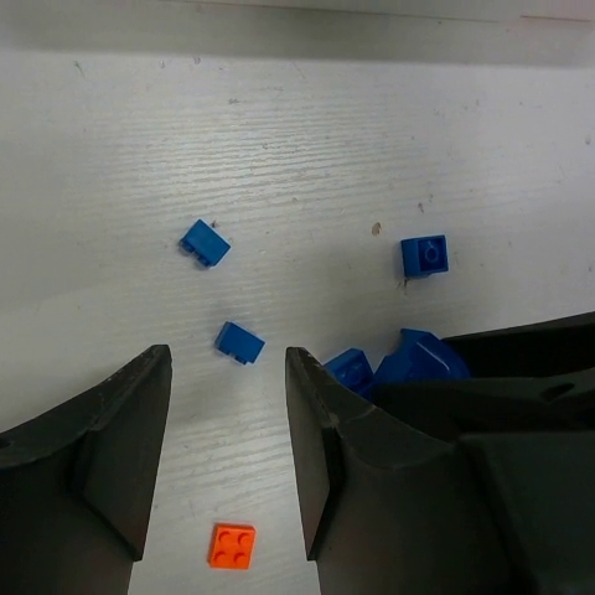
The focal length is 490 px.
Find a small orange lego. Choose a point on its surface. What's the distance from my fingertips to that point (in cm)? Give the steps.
Where the fingertips would meet: at (234, 357), depth ≈ 14.9 cm
Small orange lego: at (232, 539), depth ≈ 19.0 cm
Forward = object depth - fingertip depth = 19.0 - 14.9 = 4.1 cm
Right of the fingertips ≈ -0.2 cm
Down from the fingertips ≈ 7.6 cm
Distance = sqrt(forward^2 + right^2 + down^2) = sqrt(4.1^2 + (-0.2)^2 + 7.6^2) = 8.6 cm
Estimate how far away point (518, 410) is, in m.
0.132
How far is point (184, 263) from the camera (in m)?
0.183
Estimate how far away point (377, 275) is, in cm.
20.7
